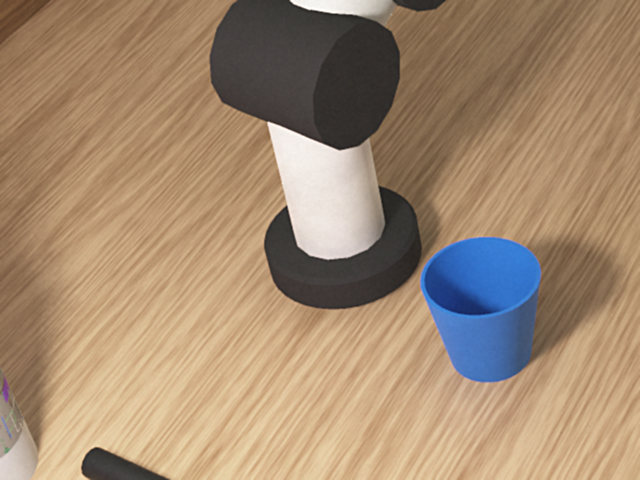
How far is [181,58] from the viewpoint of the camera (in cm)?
154.2

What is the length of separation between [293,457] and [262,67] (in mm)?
292

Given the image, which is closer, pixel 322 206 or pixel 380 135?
pixel 322 206

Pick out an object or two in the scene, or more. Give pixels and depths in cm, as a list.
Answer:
- cup (484, 291): 113.9 cm

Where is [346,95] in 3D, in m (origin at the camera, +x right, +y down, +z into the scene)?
(0.020, -0.108, 1.084)

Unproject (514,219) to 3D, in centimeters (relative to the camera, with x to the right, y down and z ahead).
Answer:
(16.7, -1.8, 125.2)

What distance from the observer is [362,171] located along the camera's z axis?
1.160 m

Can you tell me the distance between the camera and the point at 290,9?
1.097 metres

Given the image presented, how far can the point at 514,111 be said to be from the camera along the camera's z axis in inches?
53.90

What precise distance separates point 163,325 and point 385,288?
0.191 metres

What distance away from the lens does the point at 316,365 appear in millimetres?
1159

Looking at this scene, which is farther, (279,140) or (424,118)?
(424,118)

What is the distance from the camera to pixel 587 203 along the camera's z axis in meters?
1.251

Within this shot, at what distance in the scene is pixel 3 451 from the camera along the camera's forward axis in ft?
3.557

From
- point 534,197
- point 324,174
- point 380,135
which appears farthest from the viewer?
point 380,135

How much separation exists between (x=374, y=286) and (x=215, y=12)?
1.735 ft

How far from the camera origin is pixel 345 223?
3.859ft

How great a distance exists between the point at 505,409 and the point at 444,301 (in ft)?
0.318
